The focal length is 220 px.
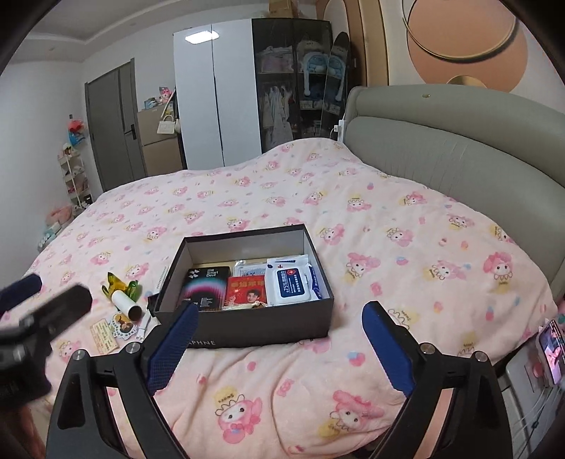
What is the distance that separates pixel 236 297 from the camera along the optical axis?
1.371 ft

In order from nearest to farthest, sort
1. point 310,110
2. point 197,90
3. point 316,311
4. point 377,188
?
point 316,311, point 377,188, point 197,90, point 310,110

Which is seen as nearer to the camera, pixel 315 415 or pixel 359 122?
pixel 315 415

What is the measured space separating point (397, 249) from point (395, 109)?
33.50 inches

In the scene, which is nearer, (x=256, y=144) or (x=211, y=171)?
(x=211, y=171)

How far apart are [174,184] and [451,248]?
1.238 m

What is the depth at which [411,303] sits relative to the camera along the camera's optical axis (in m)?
0.323

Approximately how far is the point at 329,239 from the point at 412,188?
378mm

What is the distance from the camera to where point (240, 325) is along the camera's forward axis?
329 mm

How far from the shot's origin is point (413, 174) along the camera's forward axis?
28.67 inches

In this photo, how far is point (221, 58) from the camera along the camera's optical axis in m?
1.442

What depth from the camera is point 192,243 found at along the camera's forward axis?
0.506 meters

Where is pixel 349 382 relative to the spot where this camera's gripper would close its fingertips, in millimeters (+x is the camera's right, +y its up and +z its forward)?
(101, -168, 126)

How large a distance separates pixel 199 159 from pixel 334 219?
179.9 centimetres

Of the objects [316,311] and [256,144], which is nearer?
[316,311]

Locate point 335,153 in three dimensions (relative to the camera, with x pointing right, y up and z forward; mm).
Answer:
(323, 503, 1139)

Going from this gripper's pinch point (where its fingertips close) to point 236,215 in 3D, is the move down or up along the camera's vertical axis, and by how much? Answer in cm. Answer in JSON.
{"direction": "up", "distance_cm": 13.3}

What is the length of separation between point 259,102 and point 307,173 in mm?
1350

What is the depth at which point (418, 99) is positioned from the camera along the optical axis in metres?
0.657

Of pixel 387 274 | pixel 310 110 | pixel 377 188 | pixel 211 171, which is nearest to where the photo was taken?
pixel 387 274

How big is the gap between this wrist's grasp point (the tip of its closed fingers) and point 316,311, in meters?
0.221

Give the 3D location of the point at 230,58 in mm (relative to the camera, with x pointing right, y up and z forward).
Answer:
(-457, 1710, 1450)

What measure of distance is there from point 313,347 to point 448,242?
0.400 m

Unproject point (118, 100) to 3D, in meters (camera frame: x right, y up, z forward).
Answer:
(-2.030, 1.786, 1.734)

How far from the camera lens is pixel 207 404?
0.847ft

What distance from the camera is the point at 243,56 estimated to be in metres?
1.460

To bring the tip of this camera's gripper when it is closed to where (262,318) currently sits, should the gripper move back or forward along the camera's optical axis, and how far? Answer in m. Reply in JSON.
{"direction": "forward", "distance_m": 0.194}
